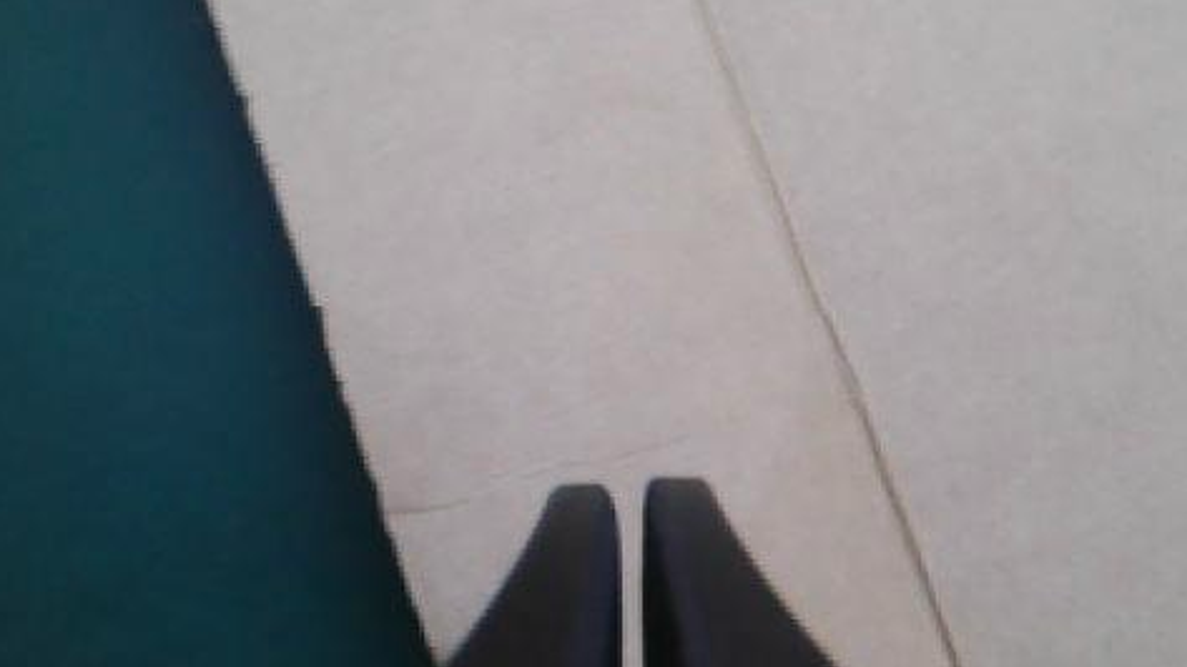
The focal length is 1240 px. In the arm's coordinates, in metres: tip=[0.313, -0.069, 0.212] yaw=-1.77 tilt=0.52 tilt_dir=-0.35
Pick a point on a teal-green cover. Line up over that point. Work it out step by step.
Teal-green cover: at (119, 618)
Where the gripper would land: (572, 505)
Offset right in the picture ≈ -0.091 m
Offset up in the picture ≈ -0.018 m
Picture right, in the arm's axes = (cos(yaw), sin(yaw)) = (cos(-1.77), sin(-1.77)) = (-0.198, -0.980)
Picture up, in the arm's axes = (-sin(yaw), cos(yaw)) = (0.980, -0.198)
Move = offset right * picture right + offset up * picture up = -0.091 * (-0.198, -0.980) + (-0.018) * (0.980, -0.198) = (0.000, 0.093) m
New position = tip + move = (0.313, -0.069) + (0.000, 0.093) = (0.313, 0.024) m
Length of the move = sqrt(0.000^2 + 0.093^2) = 0.093 m
Lined up before moving (within 0.02 m)? 0.093 >= 0.02, so no
